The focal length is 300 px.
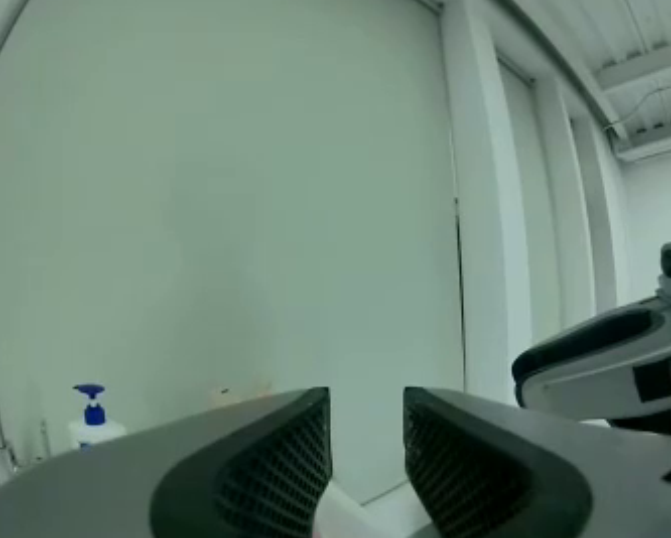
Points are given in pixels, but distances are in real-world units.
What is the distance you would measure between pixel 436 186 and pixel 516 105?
113.6 centimetres

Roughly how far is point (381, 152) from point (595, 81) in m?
2.424

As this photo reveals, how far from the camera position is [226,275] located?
2.330ft

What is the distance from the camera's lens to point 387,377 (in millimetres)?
957

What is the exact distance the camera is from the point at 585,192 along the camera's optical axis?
6.986ft

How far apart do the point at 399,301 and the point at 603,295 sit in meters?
2.279

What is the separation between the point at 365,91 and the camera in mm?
974

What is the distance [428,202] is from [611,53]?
2.506m

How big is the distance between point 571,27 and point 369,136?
6.915ft

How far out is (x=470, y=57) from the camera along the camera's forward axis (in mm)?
1129

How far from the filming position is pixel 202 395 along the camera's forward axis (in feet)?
2.160

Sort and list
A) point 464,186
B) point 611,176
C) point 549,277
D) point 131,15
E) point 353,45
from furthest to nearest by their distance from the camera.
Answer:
1. point 611,176
2. point 549,277
3. point 464,186
4. point 353,45
5. point 131,15

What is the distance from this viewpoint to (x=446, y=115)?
121.2cm

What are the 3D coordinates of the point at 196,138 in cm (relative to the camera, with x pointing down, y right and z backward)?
(-31.4, -34.6, -68.1)

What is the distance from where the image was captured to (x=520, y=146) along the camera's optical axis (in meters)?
1.532

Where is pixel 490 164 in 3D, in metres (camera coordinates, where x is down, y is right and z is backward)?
(-0.420, 0.623, -1.089)

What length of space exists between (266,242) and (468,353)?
0.922m

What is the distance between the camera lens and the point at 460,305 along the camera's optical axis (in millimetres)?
1161

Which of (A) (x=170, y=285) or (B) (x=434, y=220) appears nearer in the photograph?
(A) (x=170, y=285)

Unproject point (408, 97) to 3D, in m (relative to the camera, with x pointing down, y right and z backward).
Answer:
(-0.689, 0.284, -1.089)

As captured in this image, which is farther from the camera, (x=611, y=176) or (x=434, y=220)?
(x=611, y=176)

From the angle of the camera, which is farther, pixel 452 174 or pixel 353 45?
pixel 452 174

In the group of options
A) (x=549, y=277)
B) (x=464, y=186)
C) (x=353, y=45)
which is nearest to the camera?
(x=353, y=45)
